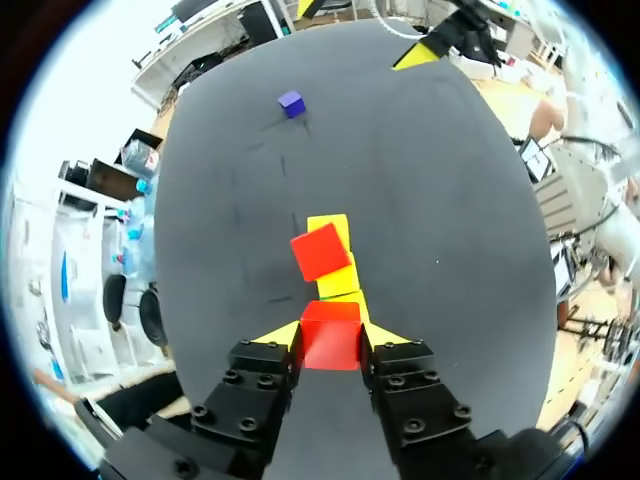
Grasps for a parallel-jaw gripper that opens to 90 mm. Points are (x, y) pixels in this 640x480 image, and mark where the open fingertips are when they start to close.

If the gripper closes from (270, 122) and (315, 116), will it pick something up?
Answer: No

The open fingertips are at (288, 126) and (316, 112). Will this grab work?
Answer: No

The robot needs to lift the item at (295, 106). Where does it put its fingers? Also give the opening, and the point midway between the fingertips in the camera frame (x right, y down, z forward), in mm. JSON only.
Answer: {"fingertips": [[279, 116], [306, 99]], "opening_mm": 53, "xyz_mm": [-59, -221, 286]}

